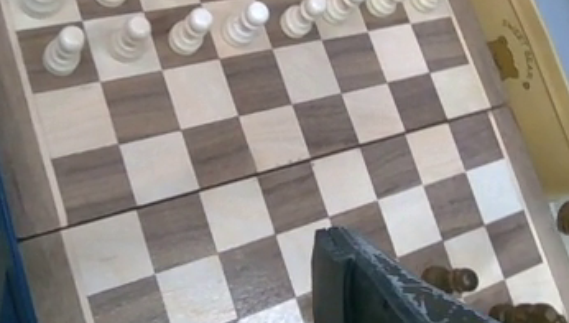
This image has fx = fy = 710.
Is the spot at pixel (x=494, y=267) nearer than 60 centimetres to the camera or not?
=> Yes.
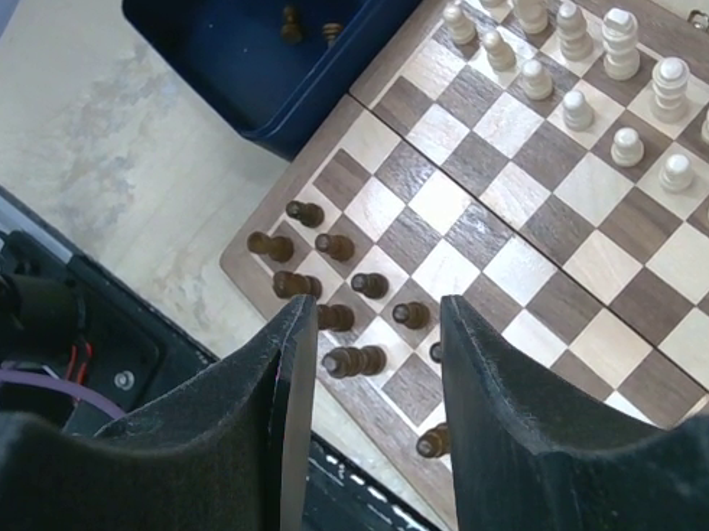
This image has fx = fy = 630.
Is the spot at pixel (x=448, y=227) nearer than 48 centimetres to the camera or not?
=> Yes.
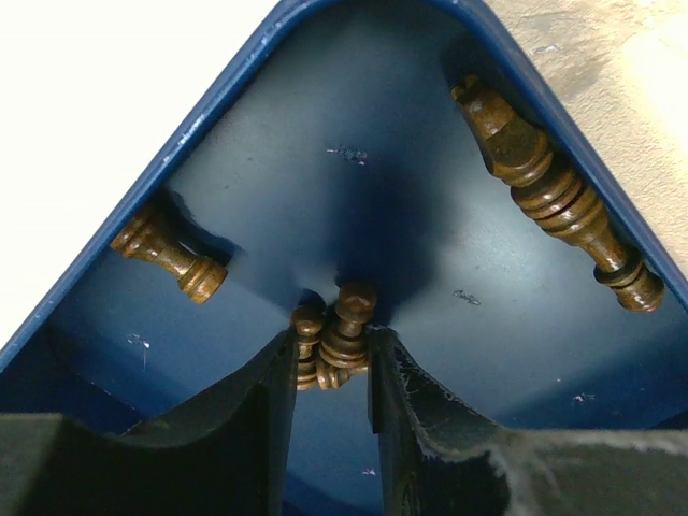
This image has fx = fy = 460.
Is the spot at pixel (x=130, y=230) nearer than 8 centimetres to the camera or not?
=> No.
